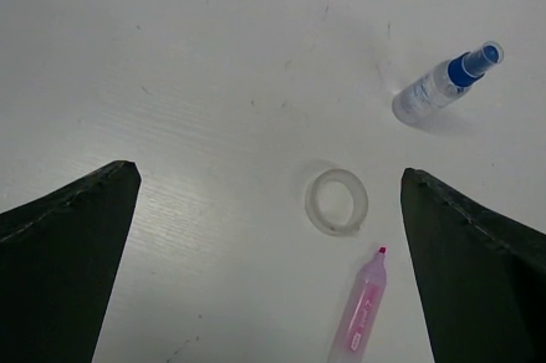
Question: How far forward must the end effector still travel before its fingertips draw even with the bottle at 356,322? No need to be exact.
Answer: 0.04 m.

Question: For alignment with the bottle at 356,322, what lateral step should the arm take? No need to be exact.
Answer: Right: 0.06 m.

